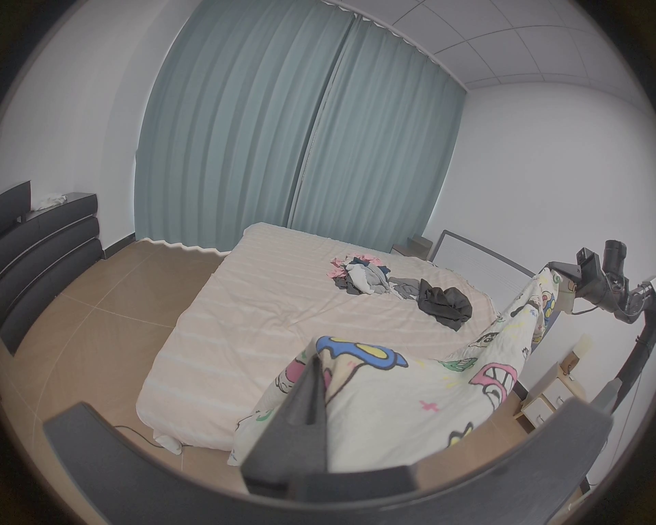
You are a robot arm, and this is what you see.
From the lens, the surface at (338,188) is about 165.8 centimetres away.
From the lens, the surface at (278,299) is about 62.5 centimetres away.
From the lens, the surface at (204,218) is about 146.4 centimetres away.
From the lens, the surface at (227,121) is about 113.6 centimetres away.
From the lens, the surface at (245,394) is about 28.5 centimetres away.
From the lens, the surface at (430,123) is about 153.3 centimetres away.
